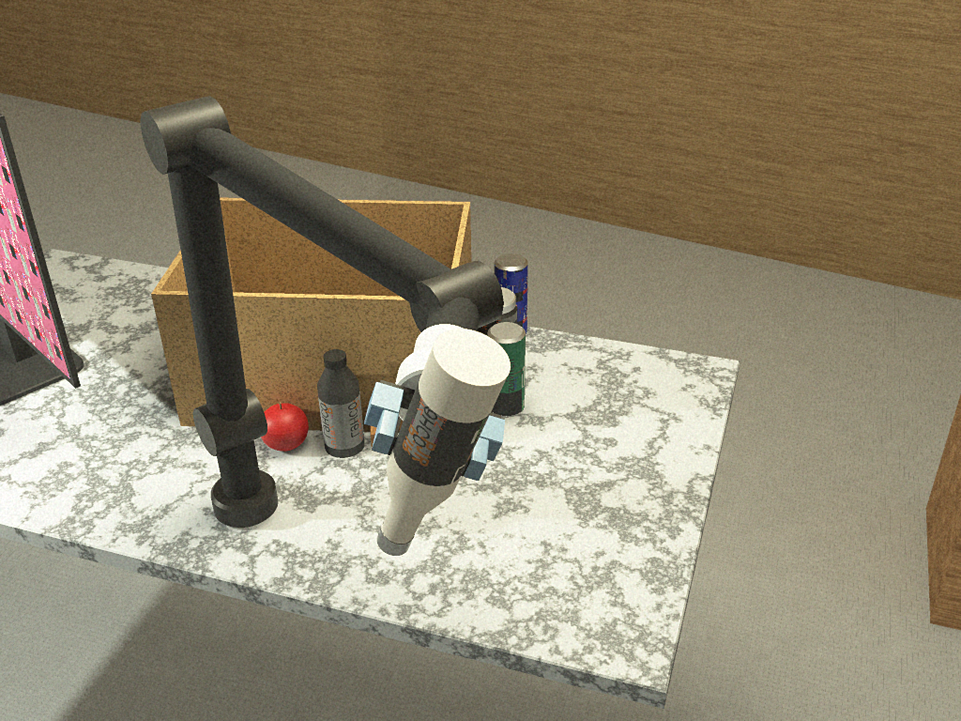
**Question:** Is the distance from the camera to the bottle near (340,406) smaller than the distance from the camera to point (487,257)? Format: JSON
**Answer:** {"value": true}

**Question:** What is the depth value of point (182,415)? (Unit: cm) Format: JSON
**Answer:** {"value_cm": 146}

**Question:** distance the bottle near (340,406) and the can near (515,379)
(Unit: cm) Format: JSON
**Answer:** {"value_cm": 25}

